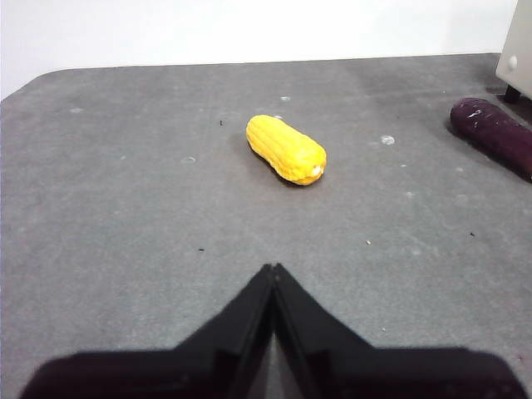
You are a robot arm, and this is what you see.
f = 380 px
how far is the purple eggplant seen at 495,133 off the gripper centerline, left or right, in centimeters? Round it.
right: 23 centimeters
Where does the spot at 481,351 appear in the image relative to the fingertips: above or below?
below
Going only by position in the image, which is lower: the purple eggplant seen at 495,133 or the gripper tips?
the gripper tips
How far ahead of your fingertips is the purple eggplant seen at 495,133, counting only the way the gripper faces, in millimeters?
290 millimeters
